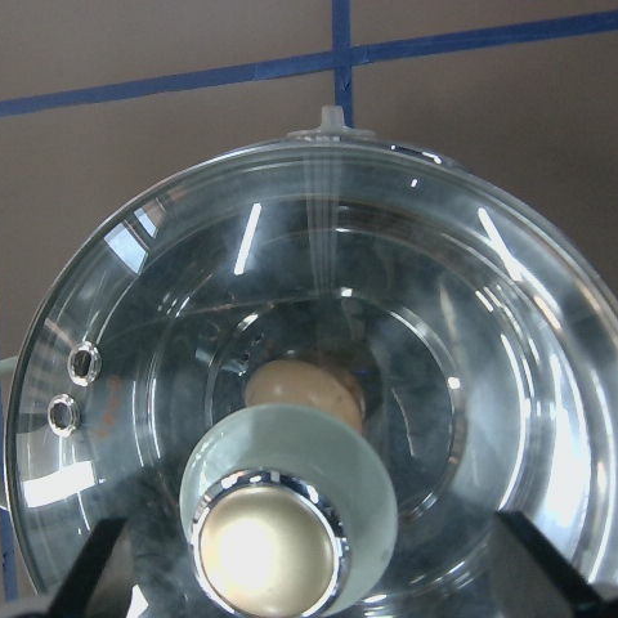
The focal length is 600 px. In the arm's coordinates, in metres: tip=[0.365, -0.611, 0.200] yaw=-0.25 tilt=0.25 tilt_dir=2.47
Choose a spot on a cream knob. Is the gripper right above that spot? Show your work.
Cream knob: at (267, 552)
Spot straight below the gripper: (306, 528)
Error right in the picture ≈ -0.009 m
Error up in the picture ≈ -0.004 m
Picture right, in the arm's axes = (cos(yaw), sin(yaw)) = (cos(-0.25), sin(-0.25)) = (0.969, -0.247)
Picture up, in the arm's axes = (-sin(yaw), cos(yaw)) = (0.247, 0.969)
Move = error right × picture right + error up × picture up = -0.009 × (0.969, -0.247) + (-0.004) × (0.247, 0.969) = (-0.010, -0.002) m
Target = tip + move = (0.365, -0.611) + (-0.010, -0.002) = (0.355, -0.613) m
Distance to move = √((-0.010)² + (-0.002)²) = 0.010 m
Lined up (within 0.02 m)? 0.010 < 0.02, so yes
